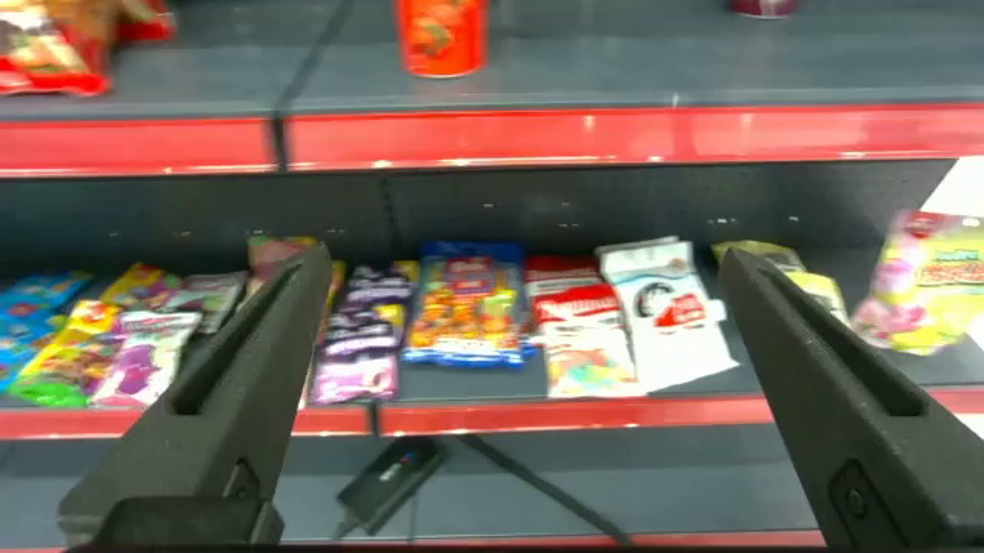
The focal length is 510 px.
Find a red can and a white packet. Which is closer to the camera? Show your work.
Red can: pixel (443, 36), depth ≈ 39.2 cm
White packet: pixel (663, 312), depth ≈ 71.8 cm
Comparison: 39.2 < 71.8
Answer: red can
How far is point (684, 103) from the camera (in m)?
0.372
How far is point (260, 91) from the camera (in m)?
0.408
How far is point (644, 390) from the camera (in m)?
0.680
